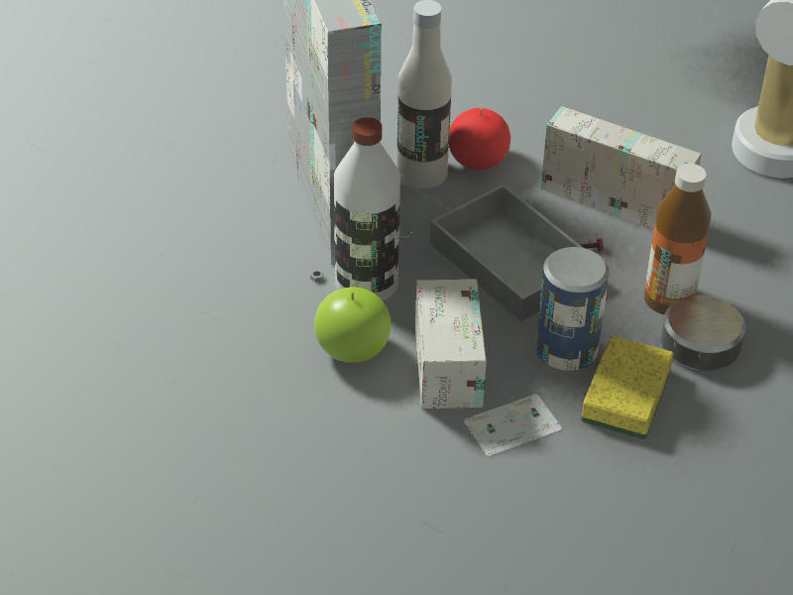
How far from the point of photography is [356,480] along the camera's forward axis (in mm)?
1668

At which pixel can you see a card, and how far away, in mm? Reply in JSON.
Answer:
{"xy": [512, 424], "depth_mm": 1722}

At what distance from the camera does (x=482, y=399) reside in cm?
173.0

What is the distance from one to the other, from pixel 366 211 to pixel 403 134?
216mm

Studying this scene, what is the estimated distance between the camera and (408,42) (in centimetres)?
219.4

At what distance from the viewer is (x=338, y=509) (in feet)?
5.387

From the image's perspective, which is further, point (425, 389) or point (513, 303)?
point (513, 303)

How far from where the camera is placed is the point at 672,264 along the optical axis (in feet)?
5.870

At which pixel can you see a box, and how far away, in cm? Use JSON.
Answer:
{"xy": [610, 166], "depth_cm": 191.2}

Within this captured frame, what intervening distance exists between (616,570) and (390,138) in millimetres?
674

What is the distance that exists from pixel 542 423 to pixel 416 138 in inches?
15.51

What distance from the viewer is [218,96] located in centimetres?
210.5

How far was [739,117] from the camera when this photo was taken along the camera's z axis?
203.9cm

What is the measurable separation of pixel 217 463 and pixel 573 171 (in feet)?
1.817

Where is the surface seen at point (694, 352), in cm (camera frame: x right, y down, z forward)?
(30.8, 5.7, 176.2)

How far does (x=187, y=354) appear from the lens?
5.864 ft

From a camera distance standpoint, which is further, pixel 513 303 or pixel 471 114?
pixel 471 114

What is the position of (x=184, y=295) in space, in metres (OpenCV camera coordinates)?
(-0.230, -0.003, 1.852)
